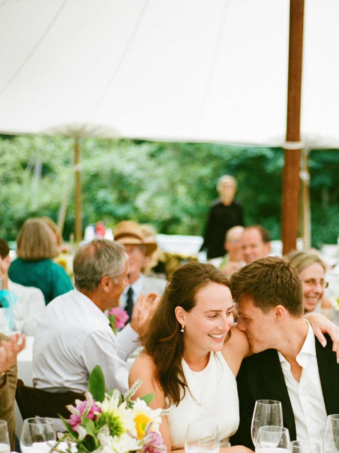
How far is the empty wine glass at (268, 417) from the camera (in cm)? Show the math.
Endpoints: (255, 403), (255, 446)
Real size ≈ 12.1 cm
Apparent size = 446 - 403 = 43 px
Focal length ≈ 680 px
Depth = focal length × real size / apparent size = 680 × 12.1 / 43 = 191.3 cm
